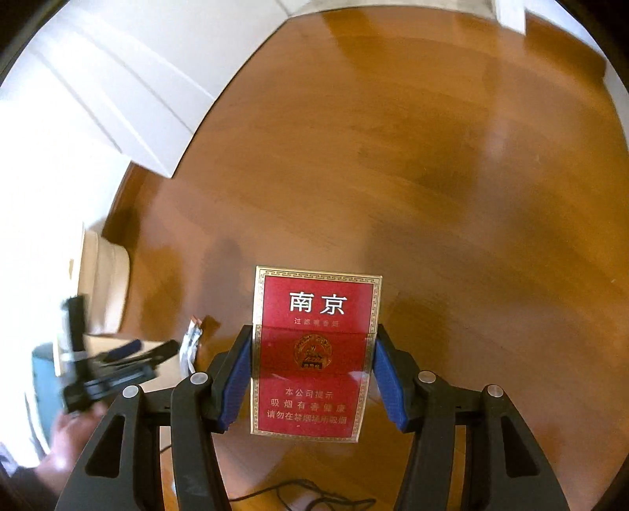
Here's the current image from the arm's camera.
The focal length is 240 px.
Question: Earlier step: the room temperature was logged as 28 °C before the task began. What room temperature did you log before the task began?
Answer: The room temperature logged was 28 °C.

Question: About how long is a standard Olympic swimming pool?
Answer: 50 metres

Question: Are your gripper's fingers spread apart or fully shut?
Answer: They are spread apart, with the blue pads on either side of a pack.

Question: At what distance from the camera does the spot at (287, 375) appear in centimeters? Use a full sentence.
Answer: The distance from the camera to the spot at (287, 375) comes out to 11.4 centimeters.

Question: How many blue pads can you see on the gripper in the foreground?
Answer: There are two blue pads.

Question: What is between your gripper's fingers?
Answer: A red and gold pack

